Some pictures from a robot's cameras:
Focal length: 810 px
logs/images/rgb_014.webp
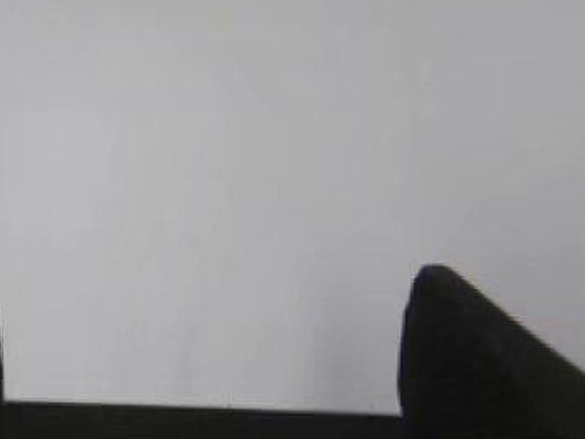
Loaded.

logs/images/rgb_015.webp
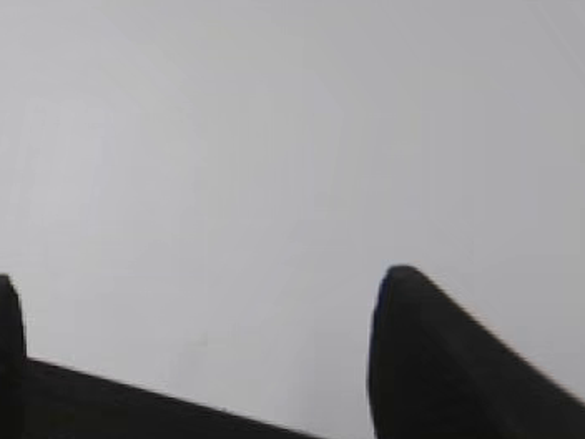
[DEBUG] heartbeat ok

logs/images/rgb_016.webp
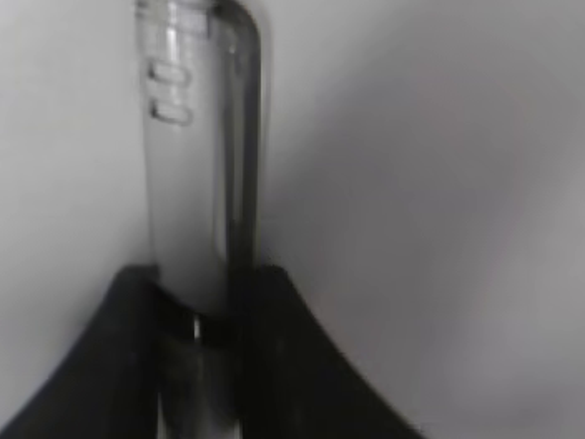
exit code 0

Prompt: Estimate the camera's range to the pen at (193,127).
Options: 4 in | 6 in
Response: 4 in

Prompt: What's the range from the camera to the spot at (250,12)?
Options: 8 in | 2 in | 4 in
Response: 4 in

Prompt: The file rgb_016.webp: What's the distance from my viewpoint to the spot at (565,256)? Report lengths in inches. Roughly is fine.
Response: 5 in

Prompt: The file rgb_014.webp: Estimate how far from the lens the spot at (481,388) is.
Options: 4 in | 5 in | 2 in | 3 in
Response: 4 in

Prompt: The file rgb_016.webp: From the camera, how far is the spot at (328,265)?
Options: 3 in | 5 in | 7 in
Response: 5 in

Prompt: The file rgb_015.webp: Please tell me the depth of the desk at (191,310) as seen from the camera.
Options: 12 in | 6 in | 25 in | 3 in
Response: 12 in

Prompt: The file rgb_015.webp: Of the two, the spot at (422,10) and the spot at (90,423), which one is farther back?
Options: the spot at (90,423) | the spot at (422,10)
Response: the spot at (90,423)

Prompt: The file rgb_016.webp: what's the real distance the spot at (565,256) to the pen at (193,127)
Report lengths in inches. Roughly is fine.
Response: 2 in

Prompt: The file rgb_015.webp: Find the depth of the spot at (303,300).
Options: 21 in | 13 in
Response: 13 in

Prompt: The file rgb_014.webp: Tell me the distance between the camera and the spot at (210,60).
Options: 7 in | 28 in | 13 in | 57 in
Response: 13 in

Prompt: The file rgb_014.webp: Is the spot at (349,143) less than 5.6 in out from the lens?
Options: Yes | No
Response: No

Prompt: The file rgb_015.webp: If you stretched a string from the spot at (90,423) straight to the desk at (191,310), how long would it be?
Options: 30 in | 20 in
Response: 30 in

